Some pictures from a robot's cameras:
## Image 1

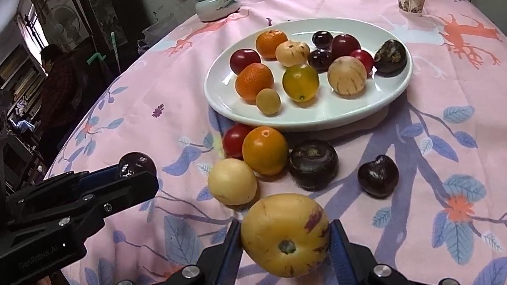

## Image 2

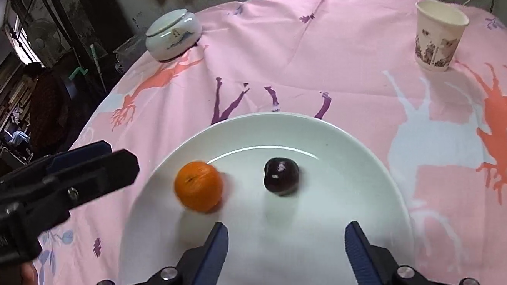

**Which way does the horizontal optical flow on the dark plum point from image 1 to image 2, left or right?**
left

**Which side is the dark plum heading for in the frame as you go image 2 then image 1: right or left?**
right

